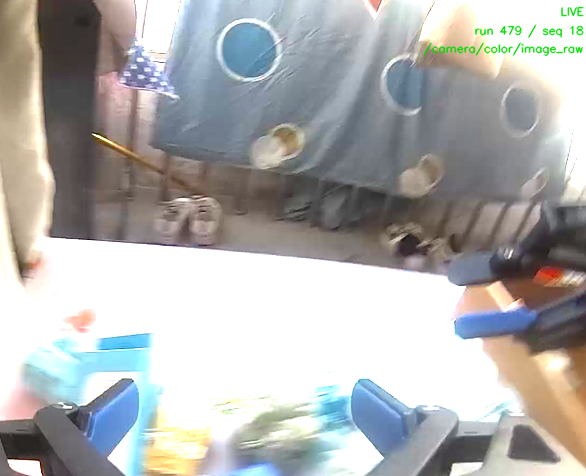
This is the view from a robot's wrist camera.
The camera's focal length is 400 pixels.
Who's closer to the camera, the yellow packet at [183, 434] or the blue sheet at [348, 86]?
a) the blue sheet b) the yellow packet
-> b
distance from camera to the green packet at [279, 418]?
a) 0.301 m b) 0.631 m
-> a
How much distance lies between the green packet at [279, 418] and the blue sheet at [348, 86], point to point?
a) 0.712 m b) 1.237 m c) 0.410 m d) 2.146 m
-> b
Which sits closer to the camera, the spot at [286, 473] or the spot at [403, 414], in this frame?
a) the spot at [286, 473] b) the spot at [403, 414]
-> b
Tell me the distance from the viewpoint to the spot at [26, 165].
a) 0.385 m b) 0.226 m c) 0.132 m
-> a
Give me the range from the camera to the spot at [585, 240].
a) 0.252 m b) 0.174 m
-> b
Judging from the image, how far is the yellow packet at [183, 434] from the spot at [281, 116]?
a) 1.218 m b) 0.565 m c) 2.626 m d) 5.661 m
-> a
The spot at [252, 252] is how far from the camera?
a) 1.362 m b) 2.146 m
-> a
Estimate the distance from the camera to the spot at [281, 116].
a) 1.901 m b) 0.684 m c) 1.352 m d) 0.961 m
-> c
